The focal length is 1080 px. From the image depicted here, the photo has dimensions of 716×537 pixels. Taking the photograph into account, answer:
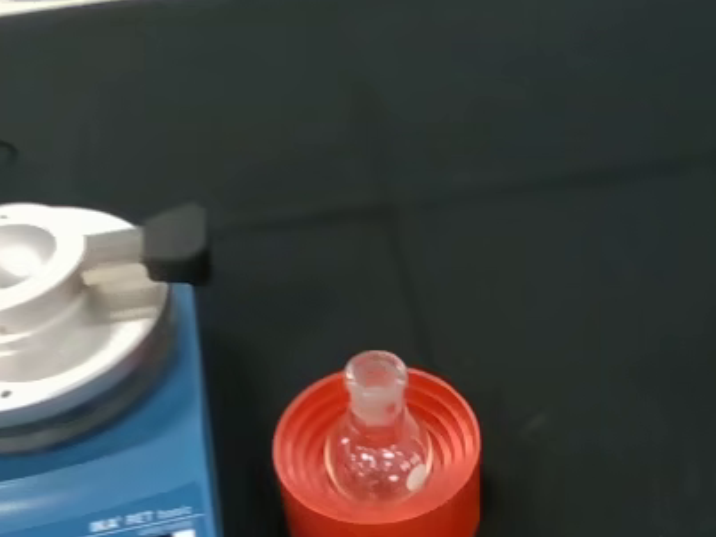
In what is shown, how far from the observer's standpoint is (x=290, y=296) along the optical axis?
0.640m

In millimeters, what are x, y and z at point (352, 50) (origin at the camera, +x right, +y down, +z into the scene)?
(-4, -169, 852)

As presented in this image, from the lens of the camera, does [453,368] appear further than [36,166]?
No

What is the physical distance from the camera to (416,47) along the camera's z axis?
0.850 meters

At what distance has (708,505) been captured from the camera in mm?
509

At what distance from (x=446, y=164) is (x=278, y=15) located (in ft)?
0.840

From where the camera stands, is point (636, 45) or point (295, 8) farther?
point (295, 8)

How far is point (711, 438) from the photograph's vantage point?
1.769 feet

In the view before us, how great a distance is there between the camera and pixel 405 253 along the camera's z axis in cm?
66.3

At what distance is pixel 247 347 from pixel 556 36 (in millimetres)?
389

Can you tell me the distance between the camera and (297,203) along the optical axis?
0.709 meters

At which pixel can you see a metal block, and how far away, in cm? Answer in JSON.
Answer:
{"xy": [15, 301], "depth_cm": 47.4}

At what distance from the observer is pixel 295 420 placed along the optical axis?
50.6cm

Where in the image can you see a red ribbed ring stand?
[377,498]

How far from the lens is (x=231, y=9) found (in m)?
0.916

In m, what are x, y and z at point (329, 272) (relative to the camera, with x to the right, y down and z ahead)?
(-0.017, 0.003, 0.654)

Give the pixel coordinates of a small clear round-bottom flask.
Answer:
[373, 434]

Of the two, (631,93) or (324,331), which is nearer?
(324,331)

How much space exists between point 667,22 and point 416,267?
13.32 inches

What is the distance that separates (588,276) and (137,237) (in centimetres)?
27.0
